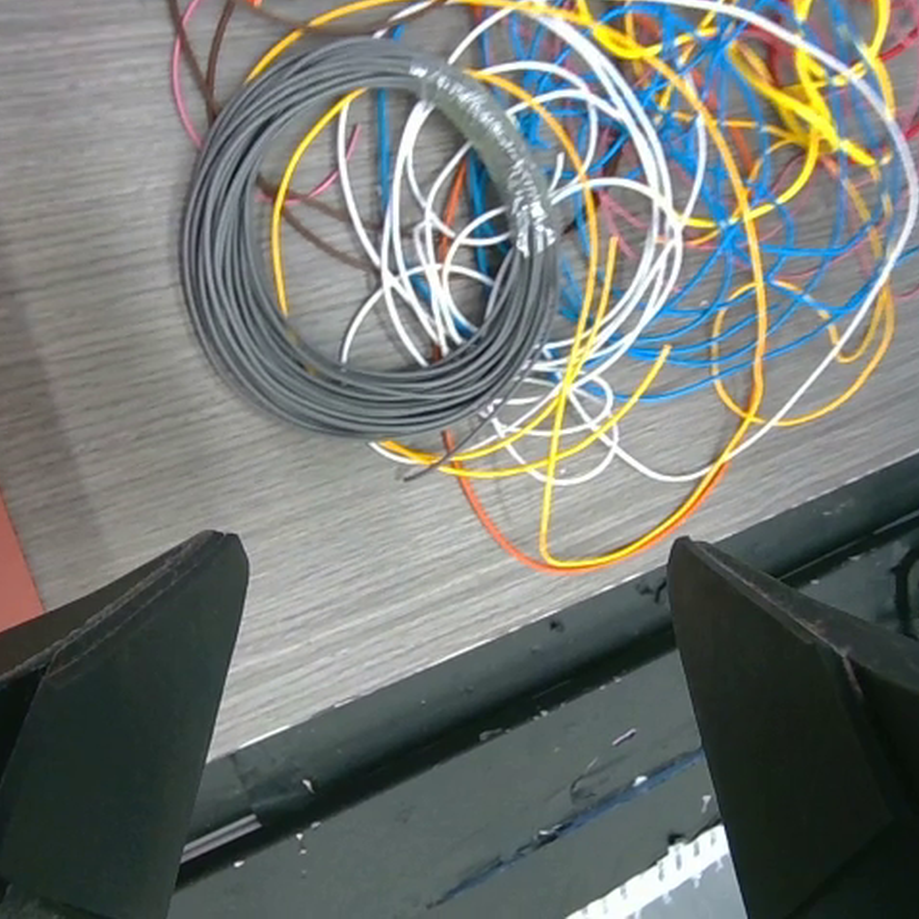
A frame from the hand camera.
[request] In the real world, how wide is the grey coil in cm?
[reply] 11.5 centimetres.
